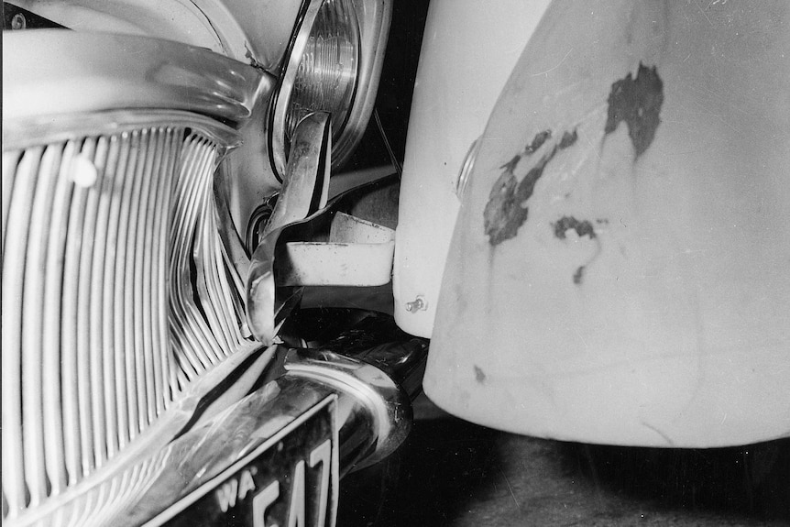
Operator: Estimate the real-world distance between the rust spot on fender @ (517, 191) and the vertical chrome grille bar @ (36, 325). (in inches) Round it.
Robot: 17in
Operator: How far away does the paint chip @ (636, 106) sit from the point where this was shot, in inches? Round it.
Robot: 34in
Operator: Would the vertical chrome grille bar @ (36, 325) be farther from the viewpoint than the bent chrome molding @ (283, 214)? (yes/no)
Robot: no
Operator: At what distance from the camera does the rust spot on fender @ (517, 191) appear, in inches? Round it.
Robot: 35in
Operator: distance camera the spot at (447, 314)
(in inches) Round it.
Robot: 37in
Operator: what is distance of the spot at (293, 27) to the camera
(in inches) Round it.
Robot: 43in
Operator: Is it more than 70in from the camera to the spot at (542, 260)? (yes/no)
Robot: no
